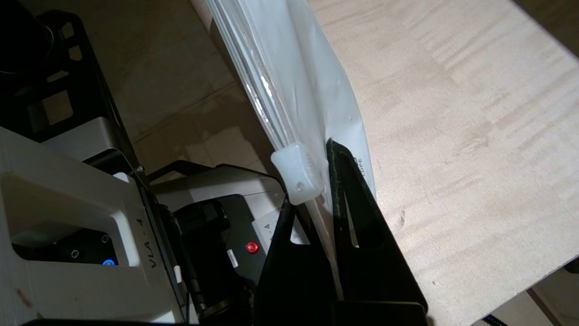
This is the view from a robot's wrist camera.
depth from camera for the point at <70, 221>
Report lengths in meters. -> 0.30 meters
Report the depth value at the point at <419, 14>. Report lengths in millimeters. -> 245 millimeters
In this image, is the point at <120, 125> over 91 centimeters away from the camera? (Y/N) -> N
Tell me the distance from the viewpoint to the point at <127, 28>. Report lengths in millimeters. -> 1354 millimeters
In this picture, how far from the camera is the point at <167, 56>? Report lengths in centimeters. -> 126 centimeters
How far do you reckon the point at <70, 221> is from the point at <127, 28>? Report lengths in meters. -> 1.33 meters
